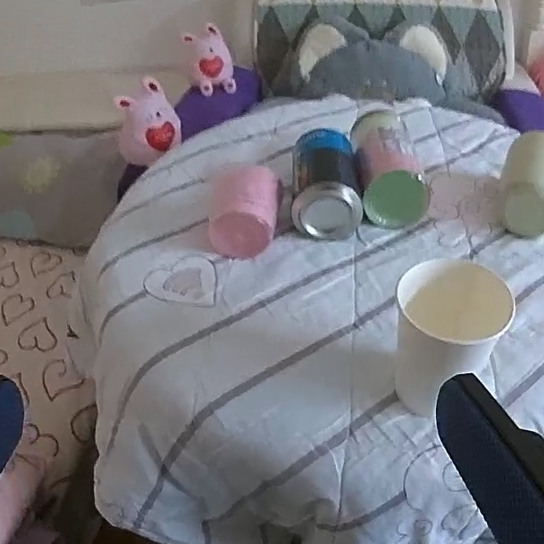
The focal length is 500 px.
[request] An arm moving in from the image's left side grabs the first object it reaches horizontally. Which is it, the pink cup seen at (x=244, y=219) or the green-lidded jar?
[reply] the pink cup
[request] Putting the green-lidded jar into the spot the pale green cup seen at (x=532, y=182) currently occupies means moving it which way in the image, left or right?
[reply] right
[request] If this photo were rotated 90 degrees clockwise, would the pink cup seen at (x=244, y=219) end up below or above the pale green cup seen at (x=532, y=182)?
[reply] above
